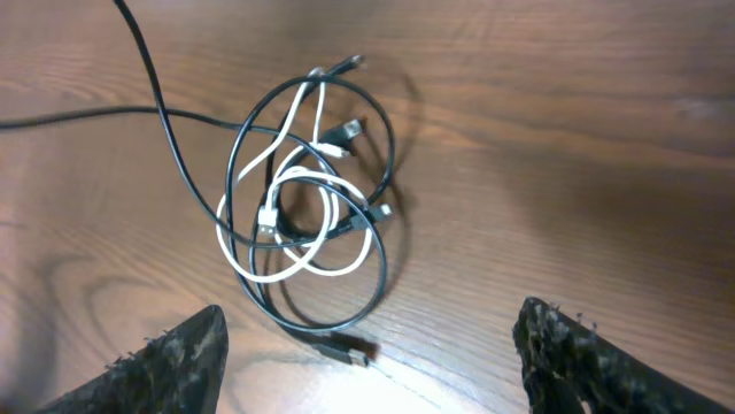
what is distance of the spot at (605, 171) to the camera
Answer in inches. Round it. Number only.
9
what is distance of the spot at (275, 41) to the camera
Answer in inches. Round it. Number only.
15
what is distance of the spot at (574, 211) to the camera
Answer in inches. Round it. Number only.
9
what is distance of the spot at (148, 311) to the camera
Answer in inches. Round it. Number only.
14
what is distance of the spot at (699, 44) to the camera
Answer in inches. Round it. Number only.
9
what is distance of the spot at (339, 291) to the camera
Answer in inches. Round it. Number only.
11
